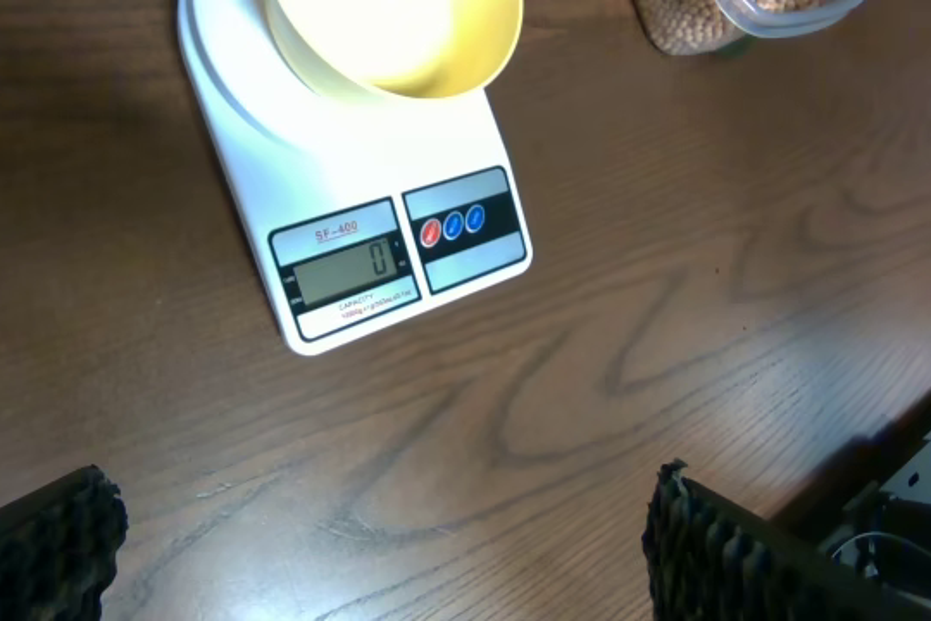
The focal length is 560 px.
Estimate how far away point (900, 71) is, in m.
0.530
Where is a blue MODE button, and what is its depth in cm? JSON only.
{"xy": [474, 216], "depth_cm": 30.7}
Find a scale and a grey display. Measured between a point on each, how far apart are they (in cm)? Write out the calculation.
Scale: pixel (371, 181), depth ≈ 28.1 cm
Grey display: pixel (359, 266), depth ≈ 27.9 cm
Offset across the image ≈ 4.3 cm
Depth offset = 28.1 − 27.9 = 0.2 cm
Distance = √(offset across the image² + depth offset²) = √(4.3² + 0.2²) = 4.3 cm
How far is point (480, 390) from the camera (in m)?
0.319
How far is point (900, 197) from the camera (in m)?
0.508
